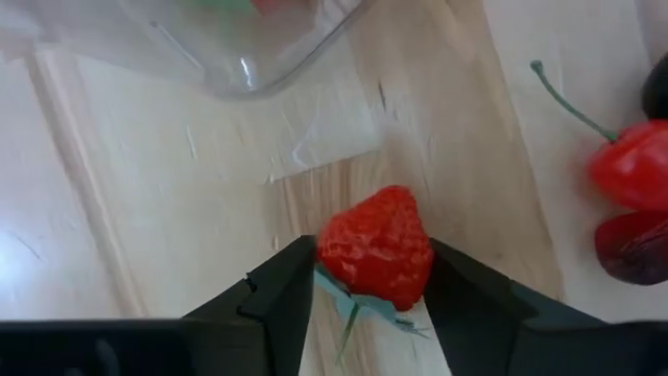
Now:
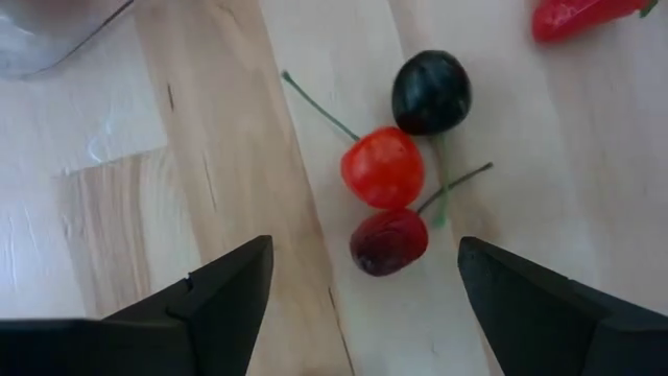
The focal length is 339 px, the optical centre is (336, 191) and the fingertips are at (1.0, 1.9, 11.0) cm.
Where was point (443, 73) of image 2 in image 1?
out of view
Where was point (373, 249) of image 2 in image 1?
[644, 254]
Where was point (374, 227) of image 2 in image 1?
[647, 231]
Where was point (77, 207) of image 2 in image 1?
[284, 217]
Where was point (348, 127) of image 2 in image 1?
[594, 122]
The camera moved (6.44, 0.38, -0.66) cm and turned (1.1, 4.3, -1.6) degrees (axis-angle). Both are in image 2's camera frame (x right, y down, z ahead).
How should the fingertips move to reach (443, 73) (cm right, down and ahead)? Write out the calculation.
Same point in image 1: out of view, so can't triangulate
Estimated depth ≈ 9.8 cm
Right of the camera = (x - centre x) · depth / focal length = (443 - 336) · 9.8 / 339 = 3.1 cm
Down from the camera = (y - centre y) · depth / focal length = (73 - 191) · 9.8 / 339 = -3.4 cm
Offset = (right, down, depth) - fingertips = (3.1, -3.4, 9.8) - (1.0, 1.9, 11.0) = (2.1, -5.3, -1.2) cm
If I closed now, would that point be between the fingertips? no
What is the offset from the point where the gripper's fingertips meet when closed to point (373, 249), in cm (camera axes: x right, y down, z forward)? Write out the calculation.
Same point in image 1: (644, 254)
Lens distortion: small
Corrected for the turn = (644, 254) rotated by (-1.1, -4.3, 1.6) degrees = (600, 264)
Disparity in x = 600 - 373 = 227 px
Pixels from centre = 600 - 336 = 264 px
Depth = (focal length · move right - pixels from centre · move ahead) / disparity = (339 · 6.44 - 264 · (-0.66)) / 227 = (2183.16 - (-174.24)) / 227 = 2357.4 / 227 = 10.4 cm
Right of the camera = (x - centre x) · depth / focal length = (373 - 336) · 10.4 / 339 = 1.1 cm
Down from the camera = (y - centre y) · depth / focal length = (249 - 191) · 10.4 / 339 = 1.8 cm
Offset = (right, down, depth) - fingertips = (1.1, 1.8, 10.4) - (1.0, 1.9, 11.0) = (0.1, -0.1, -0.6) cm
If I closed now, would that point be between the fingertips? yes
